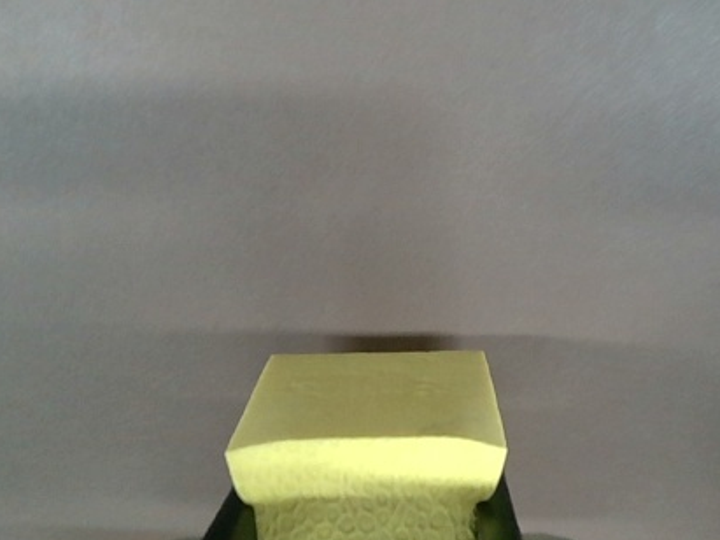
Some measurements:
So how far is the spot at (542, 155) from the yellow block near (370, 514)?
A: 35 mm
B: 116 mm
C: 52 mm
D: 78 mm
B: 116 mm
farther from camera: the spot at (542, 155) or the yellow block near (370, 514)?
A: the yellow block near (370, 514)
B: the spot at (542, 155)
B: the spot at (542, 155)
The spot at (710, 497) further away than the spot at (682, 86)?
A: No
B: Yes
B: Yes
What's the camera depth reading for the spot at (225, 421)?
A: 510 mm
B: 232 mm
B: 232 mm
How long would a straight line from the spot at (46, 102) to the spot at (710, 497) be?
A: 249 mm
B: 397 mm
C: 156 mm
A: 249 mm
